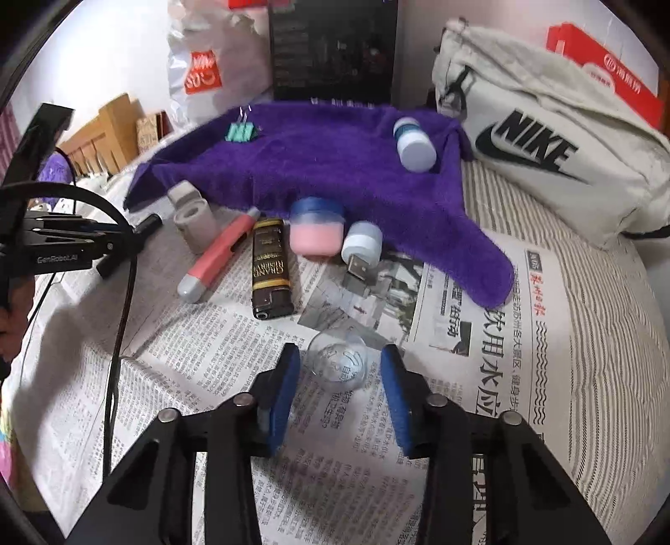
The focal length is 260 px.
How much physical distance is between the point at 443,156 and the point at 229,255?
0.220 meters

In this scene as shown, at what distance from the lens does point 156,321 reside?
13.5 cm

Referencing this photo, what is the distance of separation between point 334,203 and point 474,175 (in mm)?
196

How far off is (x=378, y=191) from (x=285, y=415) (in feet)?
0.430

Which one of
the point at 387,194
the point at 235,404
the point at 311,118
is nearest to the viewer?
the point at 235,404

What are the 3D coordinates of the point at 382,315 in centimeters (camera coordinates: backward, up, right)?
(-14.3, -1.7, 2.4)

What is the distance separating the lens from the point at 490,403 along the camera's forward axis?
0.107m

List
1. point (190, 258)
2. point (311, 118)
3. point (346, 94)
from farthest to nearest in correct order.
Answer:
point (346, 94), point (311, 118), point (190, 258)

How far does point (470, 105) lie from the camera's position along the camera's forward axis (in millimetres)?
216

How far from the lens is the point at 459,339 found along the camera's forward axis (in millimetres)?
132

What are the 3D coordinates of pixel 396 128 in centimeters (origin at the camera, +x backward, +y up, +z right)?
(-25.0, 17.8, 6.3)

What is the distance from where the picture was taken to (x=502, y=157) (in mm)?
227

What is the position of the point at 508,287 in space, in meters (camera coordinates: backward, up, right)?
(-0.132, -0.001, 0.101)

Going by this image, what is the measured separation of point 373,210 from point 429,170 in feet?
0.406

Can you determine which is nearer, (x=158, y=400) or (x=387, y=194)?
(x=158, y=400)

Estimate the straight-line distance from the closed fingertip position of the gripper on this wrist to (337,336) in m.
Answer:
0.011

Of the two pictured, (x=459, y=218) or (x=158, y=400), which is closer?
(x=158, y=400)

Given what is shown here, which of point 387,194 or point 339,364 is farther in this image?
point 387,194

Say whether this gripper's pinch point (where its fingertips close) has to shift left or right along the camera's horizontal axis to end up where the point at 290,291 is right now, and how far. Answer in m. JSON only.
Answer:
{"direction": "left", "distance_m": 0.029}

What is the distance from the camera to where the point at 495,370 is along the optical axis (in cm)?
11.8

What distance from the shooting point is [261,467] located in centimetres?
8.8

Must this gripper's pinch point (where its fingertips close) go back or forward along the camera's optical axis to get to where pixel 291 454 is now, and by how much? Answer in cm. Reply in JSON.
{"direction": "back", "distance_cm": 3.6}

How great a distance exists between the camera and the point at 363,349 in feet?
0.428

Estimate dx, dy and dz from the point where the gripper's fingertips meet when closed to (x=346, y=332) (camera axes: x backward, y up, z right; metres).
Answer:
(-0.007, 0.011, 0.002)

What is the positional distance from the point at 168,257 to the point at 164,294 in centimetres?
3.9

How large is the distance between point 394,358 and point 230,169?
0.578 feet

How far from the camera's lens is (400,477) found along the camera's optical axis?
85mm
